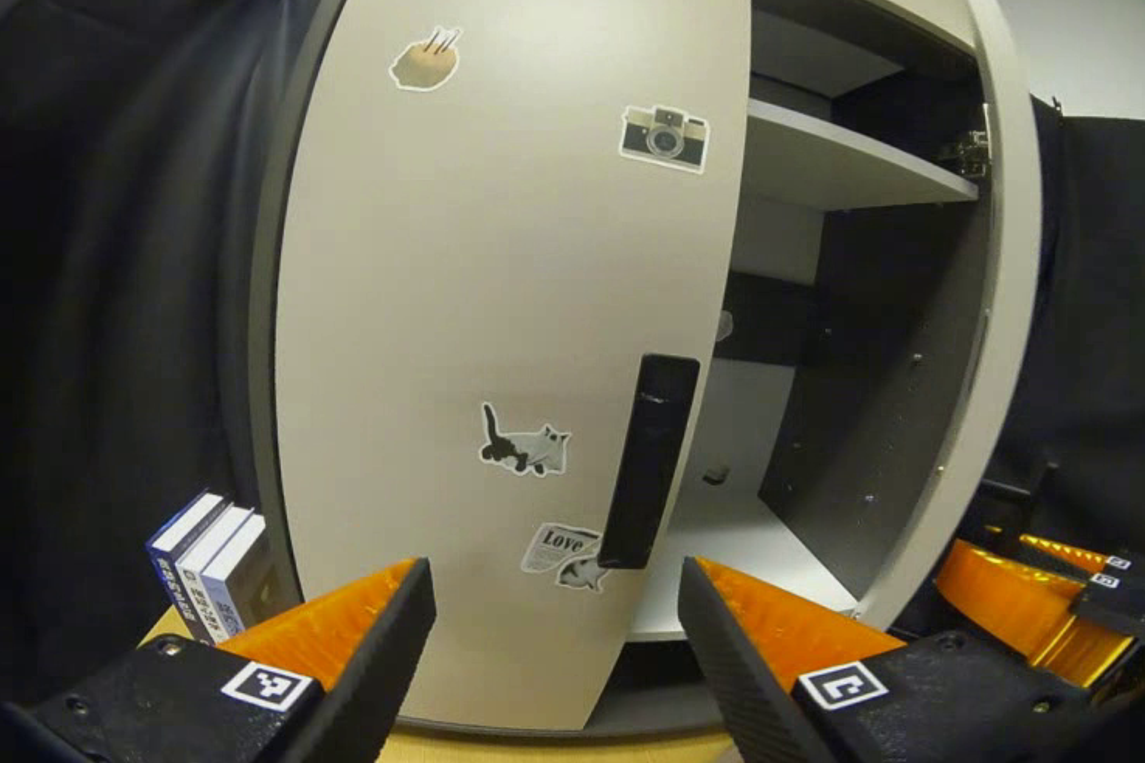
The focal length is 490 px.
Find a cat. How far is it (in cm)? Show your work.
Location: (528, 452)
Endpoints: (486, 433), (563, 460)
Size in the image = √((563 − 486)² + (460 − 433)²) = 82 px
Real size ≈ 4.8 cm
Distance from the camera = focal length × real size ÷ size in the image = 490 × 4.8 ÷ 82 = 28.7 cm
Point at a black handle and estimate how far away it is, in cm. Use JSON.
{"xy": [664, 385], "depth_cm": 23.5}
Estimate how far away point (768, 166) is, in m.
0.400
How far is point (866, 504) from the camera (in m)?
0.409
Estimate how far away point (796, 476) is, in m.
0.554
